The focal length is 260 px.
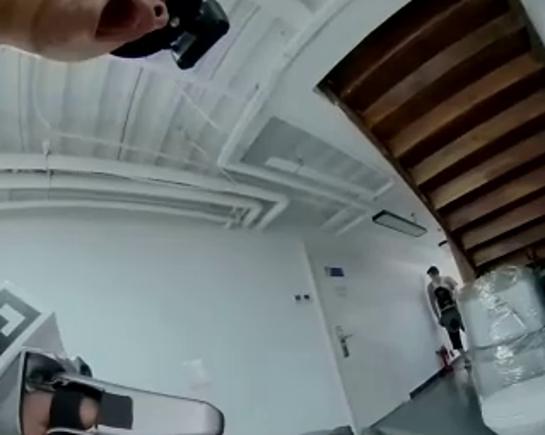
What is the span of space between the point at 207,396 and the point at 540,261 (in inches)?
129.32

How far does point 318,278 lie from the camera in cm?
284.4

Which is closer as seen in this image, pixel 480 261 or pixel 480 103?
pixel 480 103

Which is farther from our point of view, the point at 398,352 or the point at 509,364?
the point at 398,352

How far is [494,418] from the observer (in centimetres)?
63.2

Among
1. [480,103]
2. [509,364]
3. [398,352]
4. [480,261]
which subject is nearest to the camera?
[509,364]

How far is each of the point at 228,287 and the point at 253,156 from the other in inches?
46.99

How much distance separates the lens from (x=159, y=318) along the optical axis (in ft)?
6.221

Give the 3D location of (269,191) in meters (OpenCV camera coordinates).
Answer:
(-0.032, -0.228, 2.414)

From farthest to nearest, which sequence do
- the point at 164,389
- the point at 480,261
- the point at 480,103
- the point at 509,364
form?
the point at 480,261 → the point at 164,389 → the point at 480,103 → the point at 509,364

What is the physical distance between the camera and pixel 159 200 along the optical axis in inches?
91.92

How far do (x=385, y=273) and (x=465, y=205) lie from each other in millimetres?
1915

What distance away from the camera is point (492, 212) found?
5.721 ft

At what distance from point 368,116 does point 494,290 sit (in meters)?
1.519

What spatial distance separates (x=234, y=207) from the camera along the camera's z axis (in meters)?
2.638

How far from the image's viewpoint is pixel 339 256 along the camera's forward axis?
3227 millimetres

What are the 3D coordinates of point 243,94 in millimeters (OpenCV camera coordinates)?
(-230, -876, 1926)

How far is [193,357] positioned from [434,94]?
8.507 feet

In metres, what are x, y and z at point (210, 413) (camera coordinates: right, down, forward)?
(-0.050, 0.126, 0.145)

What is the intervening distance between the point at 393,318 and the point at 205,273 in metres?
2.602

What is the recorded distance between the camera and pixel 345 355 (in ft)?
7.919

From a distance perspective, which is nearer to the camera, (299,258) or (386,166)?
(386,166)

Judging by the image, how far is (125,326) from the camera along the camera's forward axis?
1.757 meters
